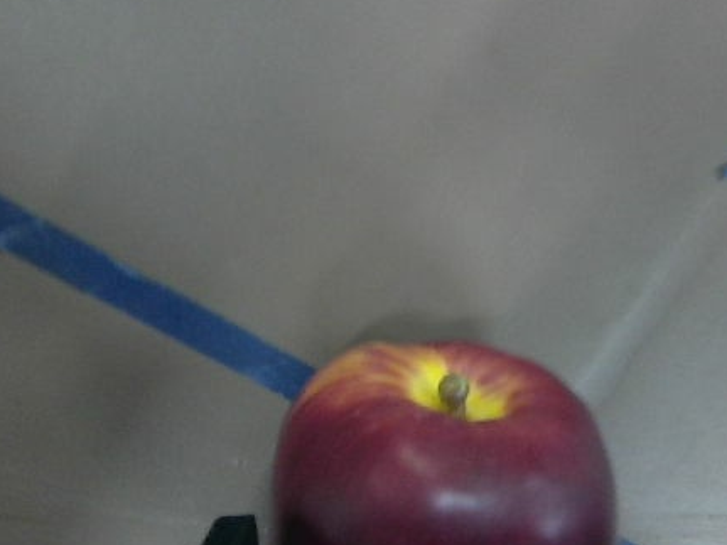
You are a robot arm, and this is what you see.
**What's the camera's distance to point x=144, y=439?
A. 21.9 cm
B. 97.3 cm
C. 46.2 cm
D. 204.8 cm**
A. 21.9 cm

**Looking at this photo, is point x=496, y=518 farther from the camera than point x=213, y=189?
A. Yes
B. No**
B. No

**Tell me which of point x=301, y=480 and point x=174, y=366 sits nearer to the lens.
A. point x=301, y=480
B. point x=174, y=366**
A. point x=301, y=480

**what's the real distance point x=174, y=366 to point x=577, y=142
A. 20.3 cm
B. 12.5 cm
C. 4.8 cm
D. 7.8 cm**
B. 12.5 cm

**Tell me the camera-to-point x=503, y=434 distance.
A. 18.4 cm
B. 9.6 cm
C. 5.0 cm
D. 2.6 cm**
A. 18.4 cm

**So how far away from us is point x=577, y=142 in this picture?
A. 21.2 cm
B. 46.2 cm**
A. 21.2 cm

